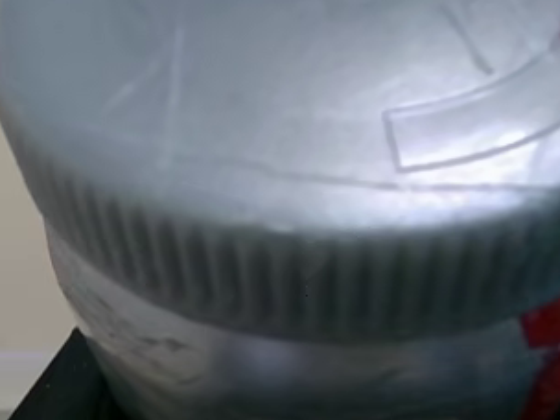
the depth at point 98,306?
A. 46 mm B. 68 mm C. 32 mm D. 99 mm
B
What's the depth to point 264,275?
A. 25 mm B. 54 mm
B
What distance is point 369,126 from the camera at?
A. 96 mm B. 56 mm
B
